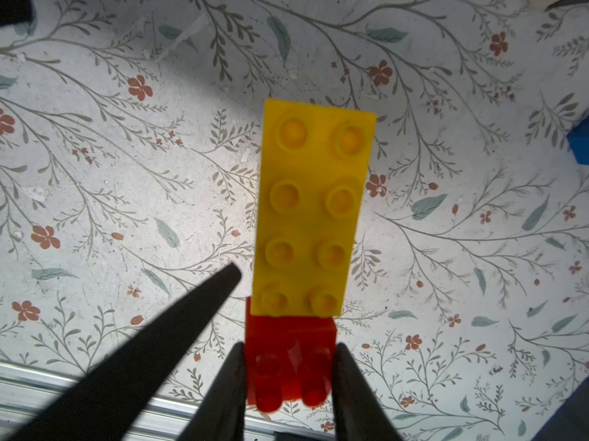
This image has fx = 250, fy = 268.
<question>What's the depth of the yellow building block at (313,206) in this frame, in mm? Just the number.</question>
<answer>76</answer>
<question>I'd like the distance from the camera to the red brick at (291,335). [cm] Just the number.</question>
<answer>8</answer>
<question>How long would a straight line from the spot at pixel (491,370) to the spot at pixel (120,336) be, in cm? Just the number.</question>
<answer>39</answer>
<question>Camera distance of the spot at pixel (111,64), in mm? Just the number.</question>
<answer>152</answer>
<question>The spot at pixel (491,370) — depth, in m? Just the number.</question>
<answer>0.29</answer>
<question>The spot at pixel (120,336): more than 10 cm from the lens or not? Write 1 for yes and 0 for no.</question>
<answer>1</answer>
